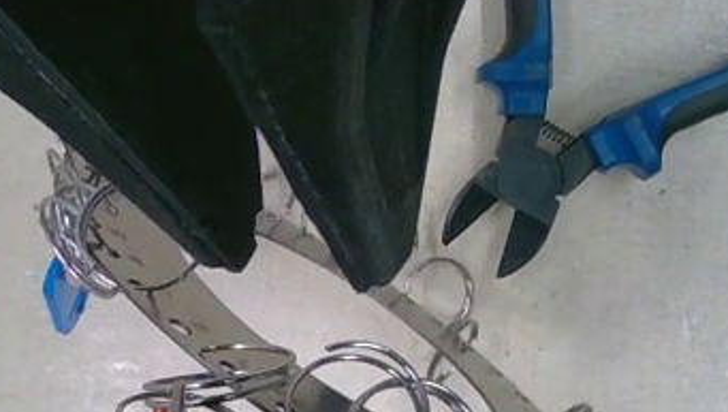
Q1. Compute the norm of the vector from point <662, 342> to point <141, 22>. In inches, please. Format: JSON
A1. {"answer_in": 8.6}

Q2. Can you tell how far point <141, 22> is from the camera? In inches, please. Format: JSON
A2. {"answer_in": 4.0}

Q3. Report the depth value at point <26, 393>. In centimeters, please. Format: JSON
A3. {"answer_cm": 29.5}

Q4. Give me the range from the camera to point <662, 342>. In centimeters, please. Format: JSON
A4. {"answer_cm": 28.1}

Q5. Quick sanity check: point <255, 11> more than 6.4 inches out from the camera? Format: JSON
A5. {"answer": false}

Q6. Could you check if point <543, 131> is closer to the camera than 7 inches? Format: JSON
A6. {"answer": false}

